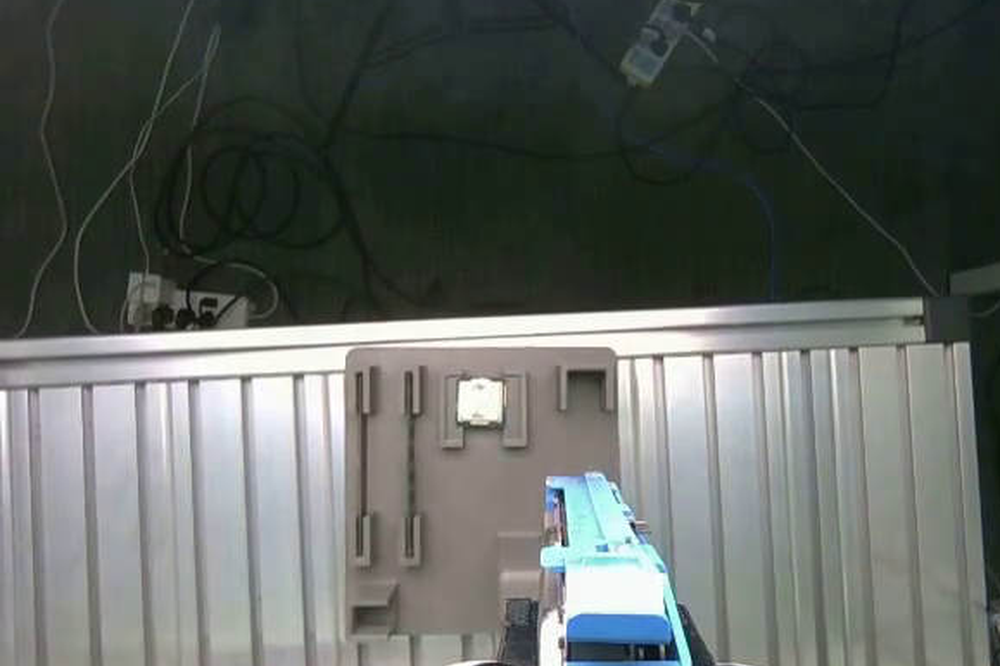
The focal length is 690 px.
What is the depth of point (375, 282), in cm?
135.4
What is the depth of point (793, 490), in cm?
54.0
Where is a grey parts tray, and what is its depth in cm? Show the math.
Pixel: (458, 433)
Edges: (481, 349), (481, 632)
Apparent size = 632 - 349 = 283 px
Real size: about 21.5 cm
Depth = focal length * real size / apparent size = 690 * 21.5 / 283 = 52.4 cm
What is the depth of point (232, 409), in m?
0.522
